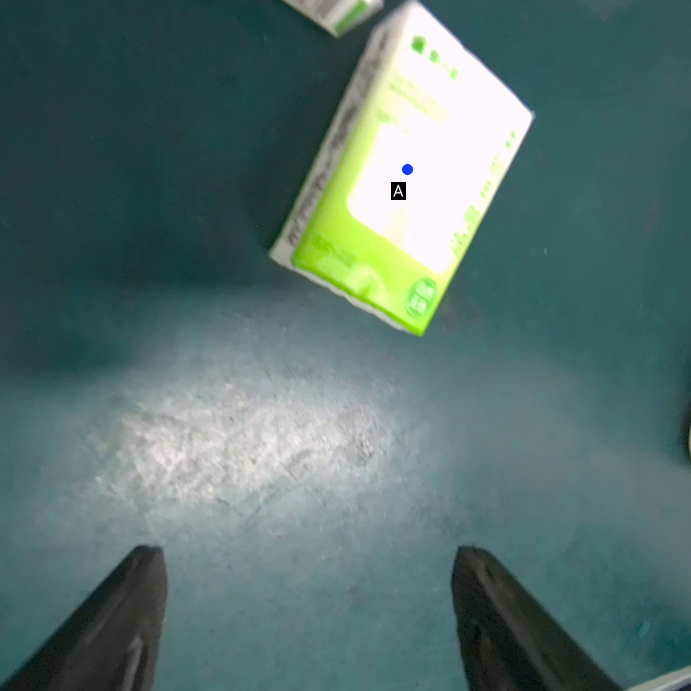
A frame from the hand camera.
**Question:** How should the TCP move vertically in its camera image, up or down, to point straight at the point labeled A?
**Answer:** It's up.

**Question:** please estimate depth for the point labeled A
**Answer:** 119 mm from the camera.

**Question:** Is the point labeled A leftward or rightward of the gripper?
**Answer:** Right, judging by the image.

